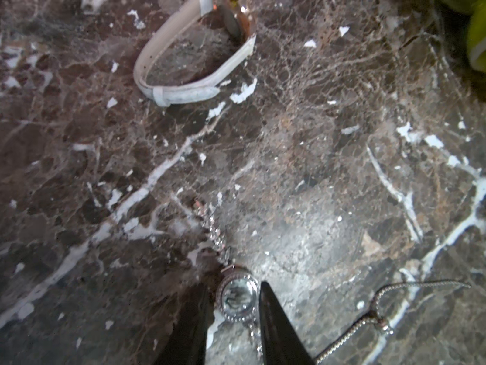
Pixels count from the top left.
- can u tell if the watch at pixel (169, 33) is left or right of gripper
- Left.
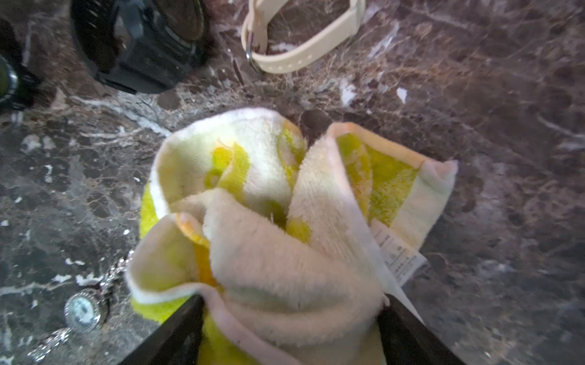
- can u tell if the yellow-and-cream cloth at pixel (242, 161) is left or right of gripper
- Left.
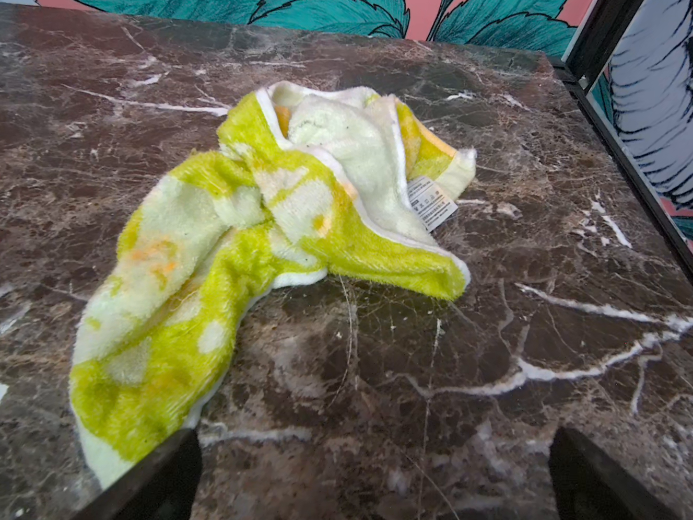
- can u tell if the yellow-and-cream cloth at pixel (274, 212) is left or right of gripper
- Left.
